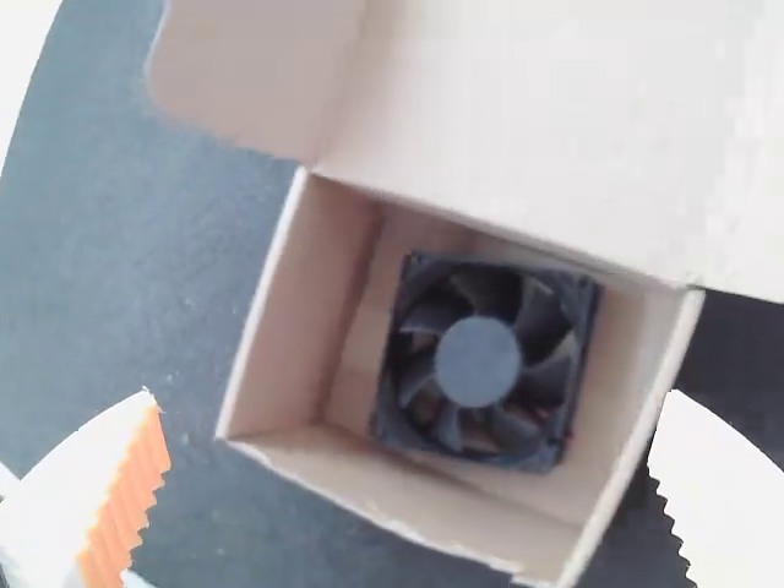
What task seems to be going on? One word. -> Packing
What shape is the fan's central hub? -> Round, like a disc
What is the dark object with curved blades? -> It is a cooling fan.
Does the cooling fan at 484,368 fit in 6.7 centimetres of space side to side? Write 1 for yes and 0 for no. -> 0
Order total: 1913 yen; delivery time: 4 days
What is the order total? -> The order total is 1913 yen.
